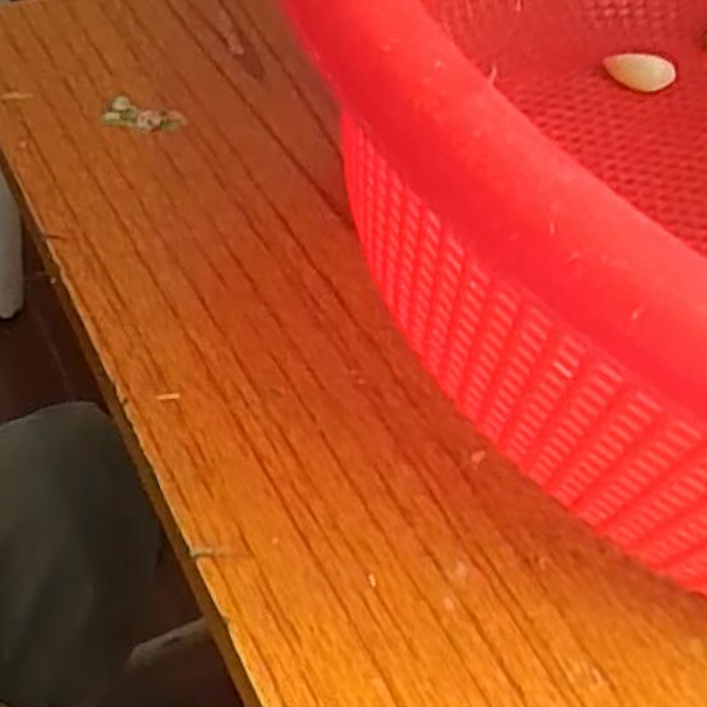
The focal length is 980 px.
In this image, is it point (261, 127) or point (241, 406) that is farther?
point (261, 127)

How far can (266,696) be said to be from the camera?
0.733 feet

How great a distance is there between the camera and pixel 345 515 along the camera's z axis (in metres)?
0.25

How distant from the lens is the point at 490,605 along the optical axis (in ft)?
0.82

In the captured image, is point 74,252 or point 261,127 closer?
point 74,252

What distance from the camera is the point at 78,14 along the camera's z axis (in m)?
0.35

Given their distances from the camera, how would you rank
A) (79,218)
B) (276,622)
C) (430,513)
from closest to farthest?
(276,622) < (430,513) < (79,218)

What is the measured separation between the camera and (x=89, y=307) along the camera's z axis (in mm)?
274

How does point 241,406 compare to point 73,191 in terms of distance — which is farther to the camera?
point 73,191

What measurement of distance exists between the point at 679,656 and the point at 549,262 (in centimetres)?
14.2

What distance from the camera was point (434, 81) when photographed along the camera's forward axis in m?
0.16

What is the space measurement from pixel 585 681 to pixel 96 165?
20.2 cm

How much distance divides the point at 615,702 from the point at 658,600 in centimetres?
3.1

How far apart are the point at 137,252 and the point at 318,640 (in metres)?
0.13

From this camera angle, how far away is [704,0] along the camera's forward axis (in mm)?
405

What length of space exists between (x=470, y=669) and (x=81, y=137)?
19.8 centimetres

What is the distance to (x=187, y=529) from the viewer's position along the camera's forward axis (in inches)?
9.49

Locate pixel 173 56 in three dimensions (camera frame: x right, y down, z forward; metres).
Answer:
(-0.065, -0.107, 0.341)

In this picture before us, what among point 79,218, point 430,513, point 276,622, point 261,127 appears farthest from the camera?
point 261,127

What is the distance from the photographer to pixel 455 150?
0.517ft

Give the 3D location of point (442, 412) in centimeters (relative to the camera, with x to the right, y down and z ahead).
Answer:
(2.3, 1.6, 27.7)

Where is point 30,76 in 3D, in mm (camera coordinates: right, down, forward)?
(-112, -96, 322)

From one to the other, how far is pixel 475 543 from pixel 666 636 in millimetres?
49
